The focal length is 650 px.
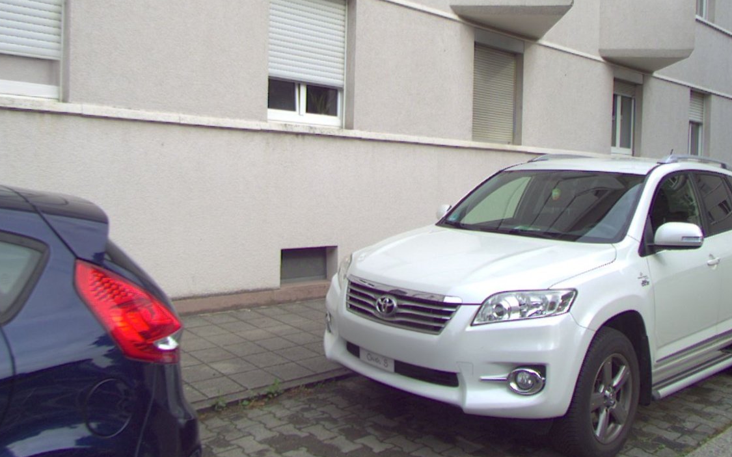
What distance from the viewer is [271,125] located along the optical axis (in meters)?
6.57

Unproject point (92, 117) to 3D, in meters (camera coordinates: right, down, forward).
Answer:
(-2.34, -0.91, 5.35)

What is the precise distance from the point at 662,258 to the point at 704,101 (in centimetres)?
1236

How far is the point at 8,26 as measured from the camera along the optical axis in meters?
4.93

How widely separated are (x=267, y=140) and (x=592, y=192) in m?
3.24

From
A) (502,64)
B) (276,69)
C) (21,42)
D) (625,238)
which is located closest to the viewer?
(625,238)

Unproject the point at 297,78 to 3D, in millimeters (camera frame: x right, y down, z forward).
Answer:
(-766, -1577, 6970)

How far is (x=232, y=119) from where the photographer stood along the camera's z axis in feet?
20.6

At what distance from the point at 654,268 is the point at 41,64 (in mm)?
5178

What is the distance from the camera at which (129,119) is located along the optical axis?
18.2ft

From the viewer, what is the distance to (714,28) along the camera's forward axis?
14507 mm

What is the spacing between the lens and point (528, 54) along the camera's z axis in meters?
9.68

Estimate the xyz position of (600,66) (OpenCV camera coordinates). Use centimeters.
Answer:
(399, -267, 1118)

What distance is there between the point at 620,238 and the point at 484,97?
5.58 m

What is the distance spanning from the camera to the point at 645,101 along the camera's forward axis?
490 inches

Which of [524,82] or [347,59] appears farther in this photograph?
[524,82]

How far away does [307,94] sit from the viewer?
767cm

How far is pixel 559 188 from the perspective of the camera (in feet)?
16.2

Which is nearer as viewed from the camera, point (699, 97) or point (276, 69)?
point (276, 69)

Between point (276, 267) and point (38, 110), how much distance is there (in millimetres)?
2759

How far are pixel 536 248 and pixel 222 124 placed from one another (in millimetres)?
3531

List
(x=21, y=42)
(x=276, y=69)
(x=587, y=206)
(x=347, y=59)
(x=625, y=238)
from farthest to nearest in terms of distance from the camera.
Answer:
(x=347, y=59) > (x=276, y=69) > (x=587, y=206) > (x=21, y=42) > (x=625, y=238)

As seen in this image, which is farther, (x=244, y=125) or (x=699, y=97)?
(x=699, y=97)
